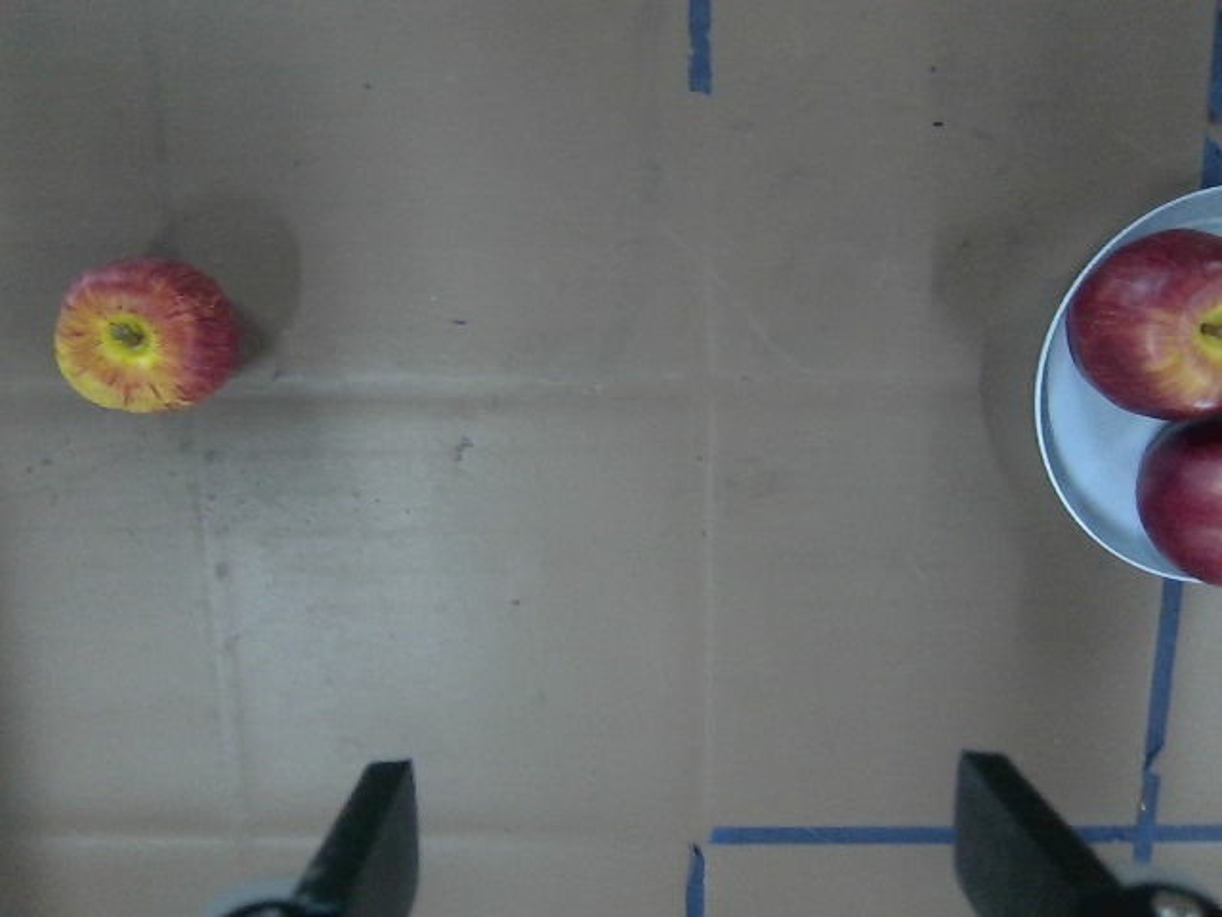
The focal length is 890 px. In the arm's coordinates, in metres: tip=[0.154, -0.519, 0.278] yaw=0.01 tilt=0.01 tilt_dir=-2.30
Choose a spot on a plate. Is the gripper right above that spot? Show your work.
Plate: at (1093, 440)
Spot straight below the gripper: (649, 512)
Offset right in the image ≈ 0.211 m
Offset up in the image ≈ 0.033 m
Image right, in the arm's axes = (cos(yaw), sin(yaw)) = (cos(0.01), sin(0.01)) = (1.000, 0.010)
Image up, in the arm's axes = (-sin(yaw), cos(yaw)) = (-0.010, 1.000)
Move = offset right * image right + offset up * image up = 0.211 * (1.000, 0.010) + 0.033 * (-0.010, 1.000) = (0.211, 0.035) m
New position = tip + move = (0.154, -0.519) + (0.211, 0.035) = (0.365, -0.484) m
Length of the move = sqrt(0.211^2 + 0.035^2) = 0.214 m
Lined up (within 0.02 m)? 0.214 >= 0.02, so no
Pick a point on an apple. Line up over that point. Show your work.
Apple: at (146, 333)
Spot straight below the gripper: (649, 512)
Offset right in the image ≈ -0.210 m
Offset up in the image ≈ 0.091 m
Image right, in the arm's axes = (cos(yaw), sin(yaw)) = (cos(0.01), sin(0.01)) = (1.000, 0.010)
Image up, in the arm's axes = (-sin(yaw), cos(yaw)) = (-0.010, 1.000)
Move = offset right * image right + offset up * image up = -0.210 * (1.000, 0.010) + 0.091 * (-0.010, 1.000) = (-0.211, 0.089) m
New position = tip + move = (0.154, -0.519) + (-0.211, 0.089) = (-0.057, -0.430) m
Length of the move = sqrt((-0.211)^2 + 0.089^2) = 0.229 m
Lined up already (within 0.02 m)? 0.229 >= 0.02, so no
